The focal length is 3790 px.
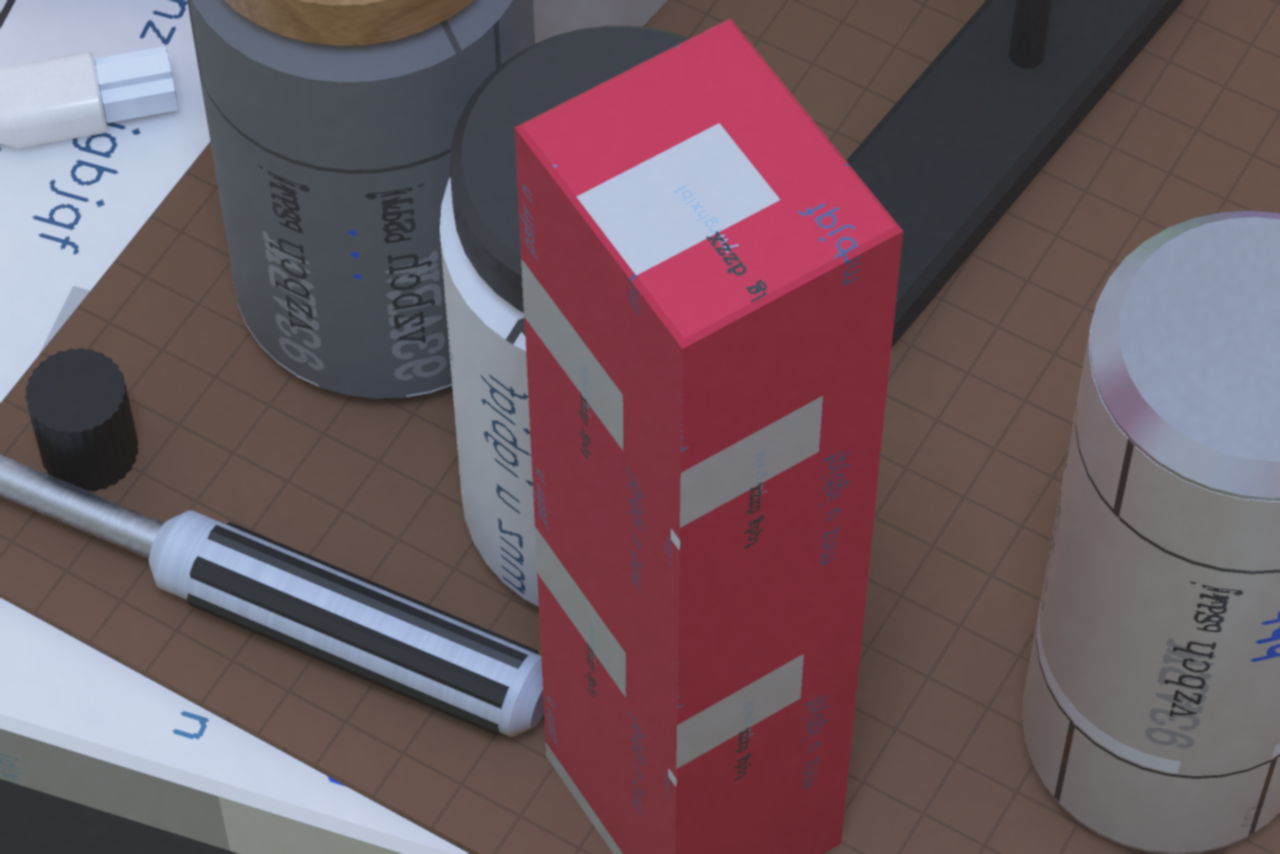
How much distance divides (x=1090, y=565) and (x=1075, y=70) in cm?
17.4

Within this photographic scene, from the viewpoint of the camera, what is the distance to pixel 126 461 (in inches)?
28.58

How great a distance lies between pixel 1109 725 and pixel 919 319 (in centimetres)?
12.3

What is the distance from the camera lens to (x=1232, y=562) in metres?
0.592

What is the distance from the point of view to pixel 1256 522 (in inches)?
22.89

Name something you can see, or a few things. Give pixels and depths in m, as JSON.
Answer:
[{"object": "screwdriver", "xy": [310, 606], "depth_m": 0.696}, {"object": "plug", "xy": [81, 94], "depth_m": 0.765}]

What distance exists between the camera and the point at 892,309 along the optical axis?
0.537 metres

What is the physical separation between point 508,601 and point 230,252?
0.086 metres

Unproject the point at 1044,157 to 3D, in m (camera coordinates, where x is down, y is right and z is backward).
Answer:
(-0.054, 0.081, -0.761)

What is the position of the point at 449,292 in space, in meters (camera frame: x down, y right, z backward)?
(-0.023, -0.033, -0.648)

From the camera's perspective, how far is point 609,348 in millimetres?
541

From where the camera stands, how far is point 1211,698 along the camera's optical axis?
631mm

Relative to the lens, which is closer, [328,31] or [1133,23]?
[328,31]

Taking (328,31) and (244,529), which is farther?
(244,529)

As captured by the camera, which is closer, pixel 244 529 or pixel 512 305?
pixel 512 305

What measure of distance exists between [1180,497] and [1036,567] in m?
0.137

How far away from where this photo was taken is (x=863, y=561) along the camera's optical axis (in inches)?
23.54

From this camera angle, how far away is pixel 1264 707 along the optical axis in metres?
0.636
